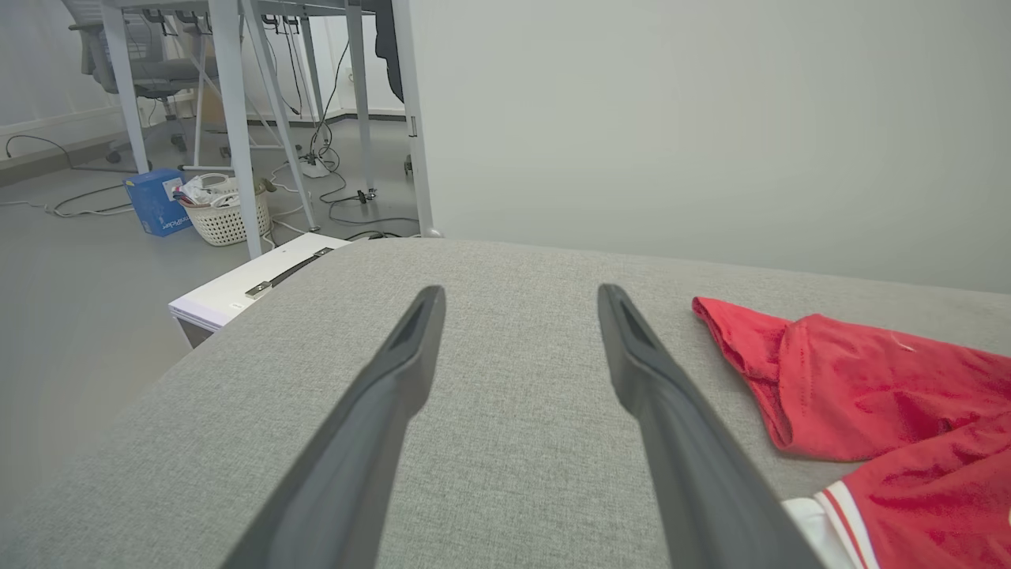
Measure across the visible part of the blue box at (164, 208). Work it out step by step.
Real size ≈ 21.7 cm
Edge pixels: (150, 170), (173, 232)
Size in pixels = √((173 − 150)² + (232 − 170)²) = 66 px
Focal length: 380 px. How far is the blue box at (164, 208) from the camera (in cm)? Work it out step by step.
Distance from the camera = focal length × real size ÷ size in pixels = 380 × 21.7 ÷ 66 = 124.9 cm
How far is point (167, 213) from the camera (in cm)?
129.5
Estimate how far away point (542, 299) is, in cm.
35.0
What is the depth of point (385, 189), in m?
1.72
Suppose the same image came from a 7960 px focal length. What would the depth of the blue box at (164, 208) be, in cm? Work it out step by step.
Distance from the camera = focal length × real size ÷ size in pixels = 7960 × 21.7 ÷ 66 = 2617.2 cm
